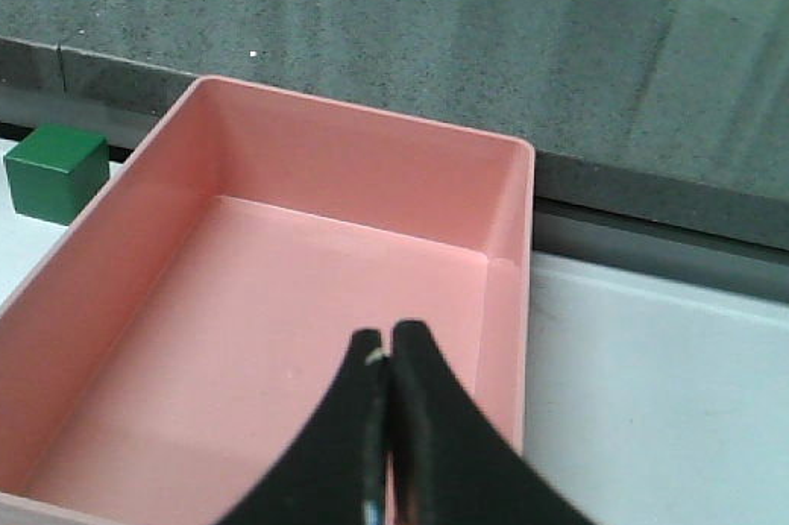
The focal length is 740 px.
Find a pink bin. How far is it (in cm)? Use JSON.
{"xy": [163, 355], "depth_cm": 43.6}
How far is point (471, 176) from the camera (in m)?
0.513
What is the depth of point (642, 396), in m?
0.462
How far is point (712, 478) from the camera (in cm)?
42.0
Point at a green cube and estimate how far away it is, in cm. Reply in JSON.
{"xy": [58, 169], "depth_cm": 49.8}
